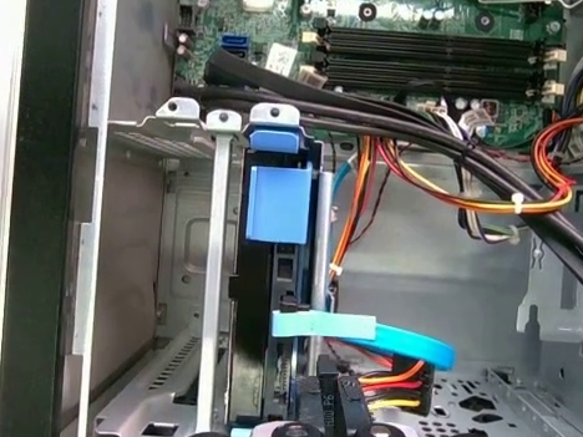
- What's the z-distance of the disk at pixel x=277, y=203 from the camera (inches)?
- 6.9 in.
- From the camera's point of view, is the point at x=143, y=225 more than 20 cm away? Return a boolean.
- True
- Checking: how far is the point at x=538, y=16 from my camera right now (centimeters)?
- 30.3 cm.
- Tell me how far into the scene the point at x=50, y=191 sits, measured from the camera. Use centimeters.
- 16.0 cm.
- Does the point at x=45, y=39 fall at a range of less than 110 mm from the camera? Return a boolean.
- False
